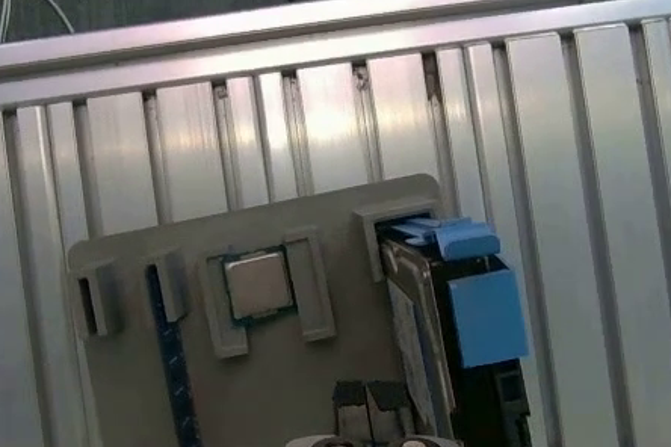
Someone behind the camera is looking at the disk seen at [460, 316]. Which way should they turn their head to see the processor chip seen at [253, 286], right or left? Left.
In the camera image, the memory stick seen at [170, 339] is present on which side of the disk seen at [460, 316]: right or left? Left.
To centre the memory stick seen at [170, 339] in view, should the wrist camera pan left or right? Left.
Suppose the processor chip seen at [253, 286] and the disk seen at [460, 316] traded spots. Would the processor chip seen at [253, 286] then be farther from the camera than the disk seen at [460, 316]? No.
